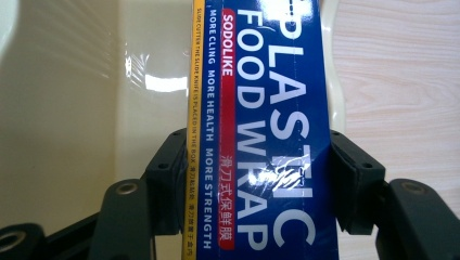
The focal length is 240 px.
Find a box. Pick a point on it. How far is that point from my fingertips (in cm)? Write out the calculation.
Where the fingertips would meet: pixel (250, 145), depth ≈ 11.4 cm
Box: pixel (259, 216), depth ≈ 8.3 cm
Ahead = object depth - fingertip depth = 8.3 - 11.4 = -3.1 cm
Right of the fingertips ≈ 0.1 cm
Down from the fingertips ≈ 2.3 cm
Distance = √(ahead² + right² + down²) = √((-3.1)² + 0.1² + 2.3²) = 3.9 cm
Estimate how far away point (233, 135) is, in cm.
8.9
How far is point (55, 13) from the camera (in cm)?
13.6
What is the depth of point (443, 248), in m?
0.05
